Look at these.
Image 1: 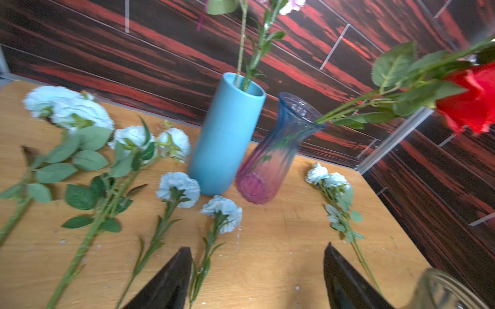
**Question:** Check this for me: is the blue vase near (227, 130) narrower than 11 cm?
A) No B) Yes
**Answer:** B

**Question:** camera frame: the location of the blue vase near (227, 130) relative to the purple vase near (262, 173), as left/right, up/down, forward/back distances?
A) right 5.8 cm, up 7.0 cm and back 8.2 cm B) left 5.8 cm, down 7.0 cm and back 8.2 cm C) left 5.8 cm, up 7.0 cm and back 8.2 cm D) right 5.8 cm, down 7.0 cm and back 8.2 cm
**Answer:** C

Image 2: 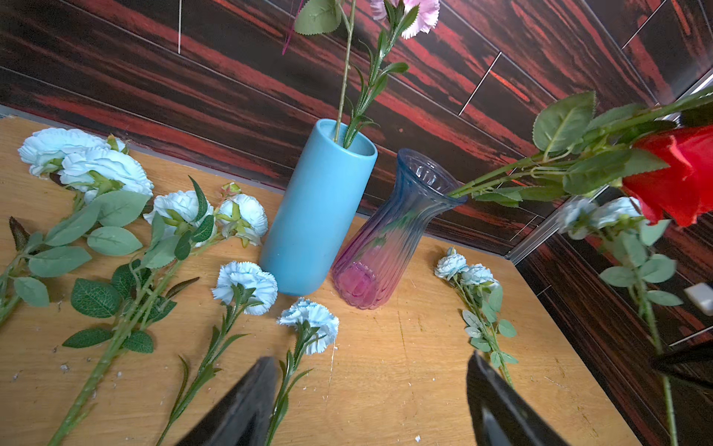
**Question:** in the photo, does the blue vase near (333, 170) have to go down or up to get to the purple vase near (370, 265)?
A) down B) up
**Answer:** A

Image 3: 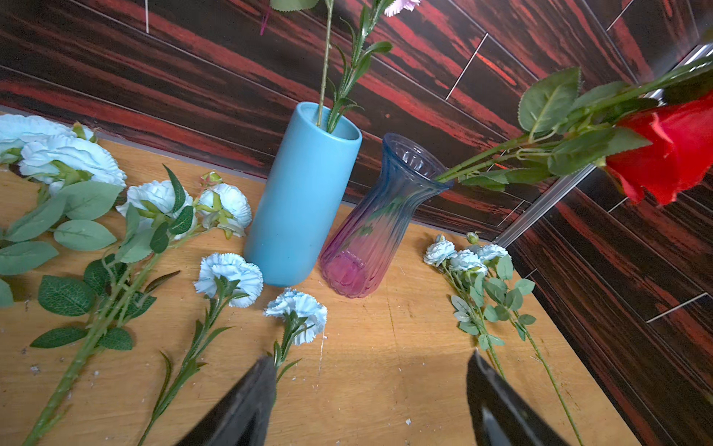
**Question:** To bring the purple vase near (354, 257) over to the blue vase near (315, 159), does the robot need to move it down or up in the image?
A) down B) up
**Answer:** B

